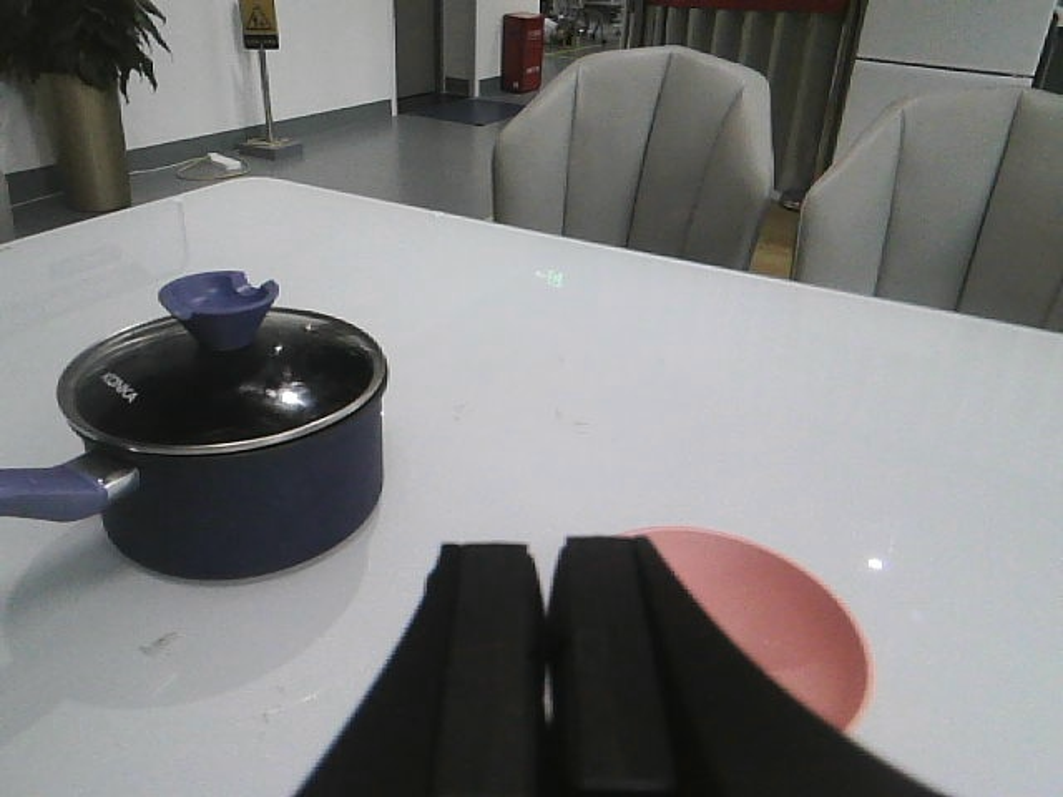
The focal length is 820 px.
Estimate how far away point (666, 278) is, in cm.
87.9
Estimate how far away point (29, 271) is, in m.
0.81
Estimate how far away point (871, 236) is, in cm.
120.0
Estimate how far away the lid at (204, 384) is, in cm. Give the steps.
Actual size ~ 16.8 cm
Opposite edges: (66, 418), (375, 343)
Size in pixels = sqrt((375 - 66)**2 + (418 - 343)**2) = 318 px
Distance from the camera = focal length * actual size / size in pixels = 820 * 16.8 / 318 = 43.3 cm
